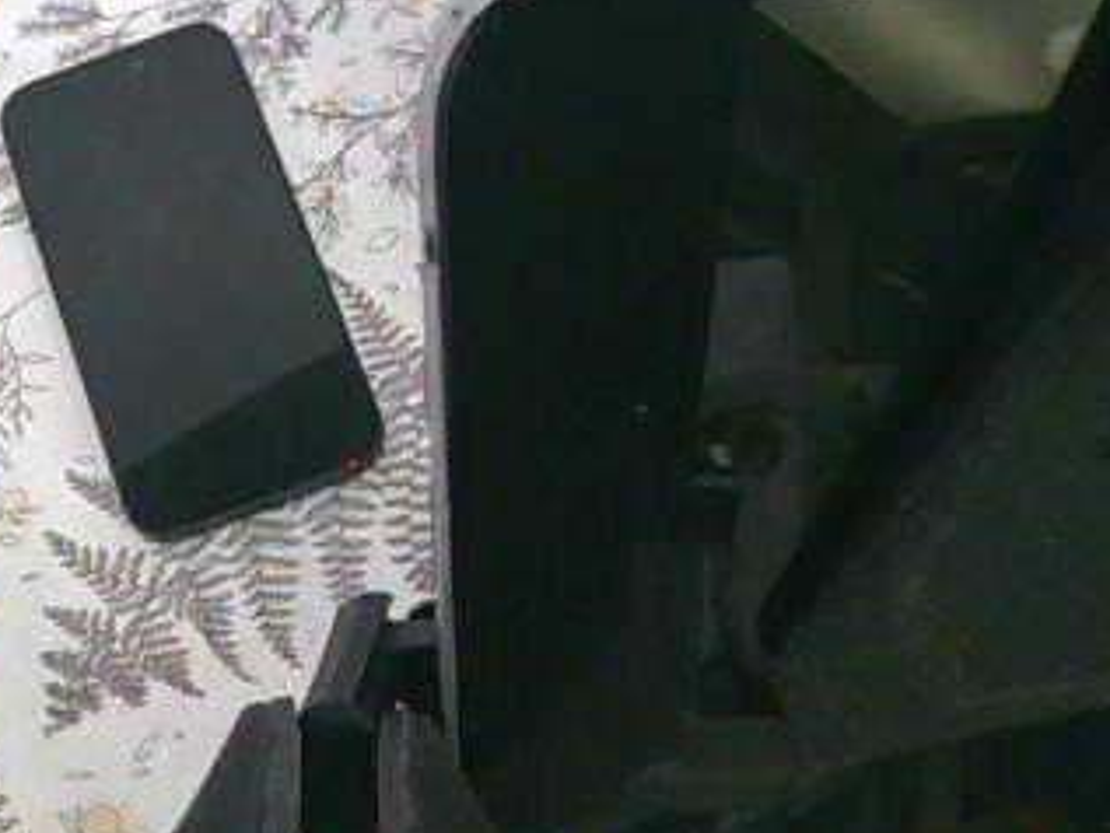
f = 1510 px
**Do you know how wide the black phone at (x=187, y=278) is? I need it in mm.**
I'd estimate 70 mm.

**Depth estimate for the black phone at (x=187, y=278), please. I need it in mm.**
410 mm, roughly.

